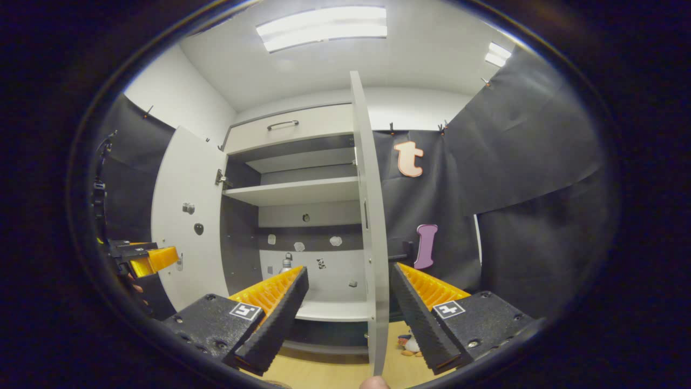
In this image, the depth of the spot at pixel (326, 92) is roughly 1792mm.
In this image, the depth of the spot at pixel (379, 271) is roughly 154mm.
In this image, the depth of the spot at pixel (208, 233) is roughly 366mm.
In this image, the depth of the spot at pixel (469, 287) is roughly 719mm.
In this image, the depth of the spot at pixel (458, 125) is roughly 789mm.
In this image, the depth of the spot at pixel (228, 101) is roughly 1516mm.
